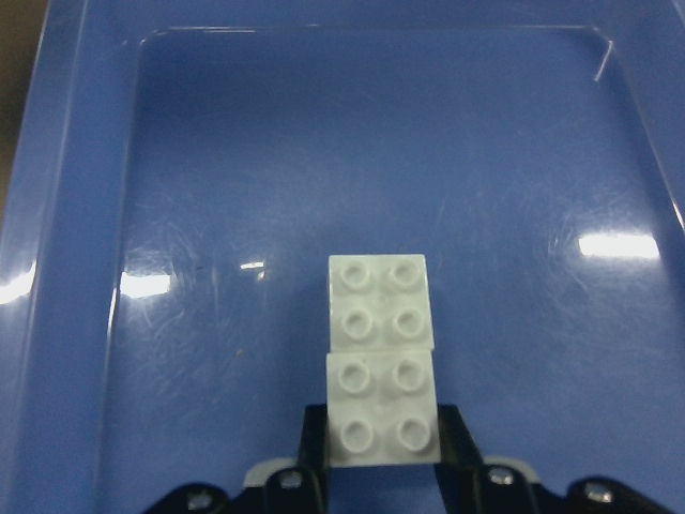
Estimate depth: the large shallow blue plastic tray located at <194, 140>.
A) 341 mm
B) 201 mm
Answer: B) 201 mm
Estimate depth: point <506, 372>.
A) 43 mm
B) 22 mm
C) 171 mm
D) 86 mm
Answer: C) 171 mm
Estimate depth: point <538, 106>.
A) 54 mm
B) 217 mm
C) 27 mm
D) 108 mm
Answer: B) 217 mm
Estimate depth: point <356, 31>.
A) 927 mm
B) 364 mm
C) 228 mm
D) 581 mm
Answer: C) 228 mm
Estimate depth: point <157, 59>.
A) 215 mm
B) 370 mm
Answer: A) 215 mm
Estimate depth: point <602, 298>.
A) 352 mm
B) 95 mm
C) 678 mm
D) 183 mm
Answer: D) 183 mm
